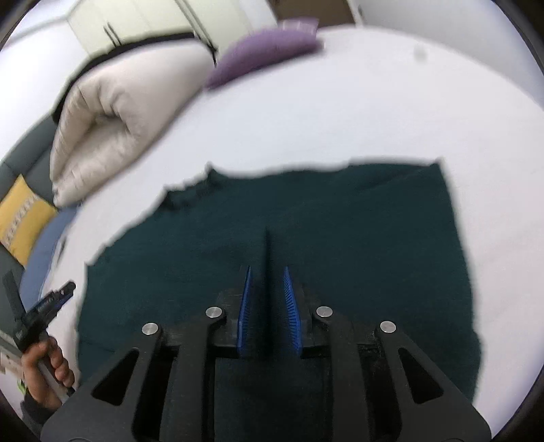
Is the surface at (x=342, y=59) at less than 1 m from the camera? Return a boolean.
true

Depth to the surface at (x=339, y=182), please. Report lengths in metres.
roughly 0.189 m

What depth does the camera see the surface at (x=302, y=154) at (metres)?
roughly 0.252 m

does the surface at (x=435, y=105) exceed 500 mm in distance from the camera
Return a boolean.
false

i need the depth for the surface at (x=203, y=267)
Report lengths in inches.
roughly 7.6 in

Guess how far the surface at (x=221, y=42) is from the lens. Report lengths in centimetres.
roughly 170.0 cm

